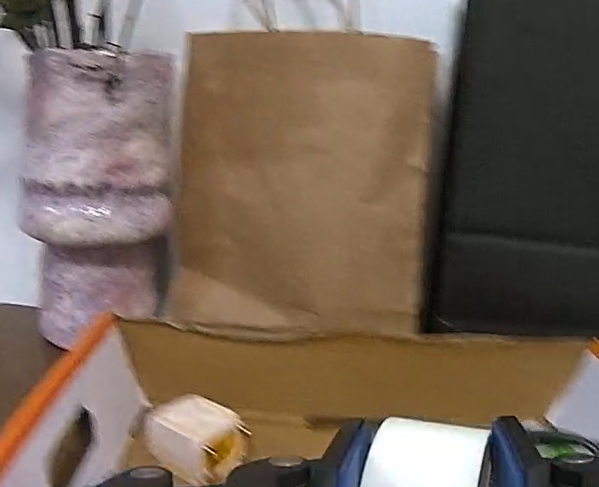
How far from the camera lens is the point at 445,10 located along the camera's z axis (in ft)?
1.64

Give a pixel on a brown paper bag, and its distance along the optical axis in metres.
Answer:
(301, 185), 0.483 metres

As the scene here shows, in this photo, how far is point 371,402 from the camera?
40.2cm

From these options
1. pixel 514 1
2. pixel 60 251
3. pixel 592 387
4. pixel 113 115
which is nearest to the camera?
pixel 592 387

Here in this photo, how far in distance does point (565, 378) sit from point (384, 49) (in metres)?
0.28

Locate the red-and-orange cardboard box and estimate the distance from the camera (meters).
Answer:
(37, 432), 0.267 meters

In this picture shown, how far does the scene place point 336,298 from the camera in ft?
1.59

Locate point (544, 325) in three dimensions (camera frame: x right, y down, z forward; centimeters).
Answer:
(17.6, 6.0, 43.2)

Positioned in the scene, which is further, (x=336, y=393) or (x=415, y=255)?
(x=415, y=255)

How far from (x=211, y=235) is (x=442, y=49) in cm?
24.4

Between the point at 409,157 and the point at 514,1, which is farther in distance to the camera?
the point at 409,157

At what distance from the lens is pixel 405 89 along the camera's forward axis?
1.540 feet

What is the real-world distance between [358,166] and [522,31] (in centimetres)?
15.6

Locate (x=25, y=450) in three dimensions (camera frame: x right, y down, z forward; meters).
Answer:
(-0.125, 0.087, 0.253)

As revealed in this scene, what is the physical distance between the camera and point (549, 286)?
1.401 ft

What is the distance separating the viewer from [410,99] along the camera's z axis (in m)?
0.47

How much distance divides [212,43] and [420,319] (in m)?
0.28

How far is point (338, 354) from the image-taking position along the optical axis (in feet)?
1.30

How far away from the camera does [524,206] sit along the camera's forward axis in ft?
1.38
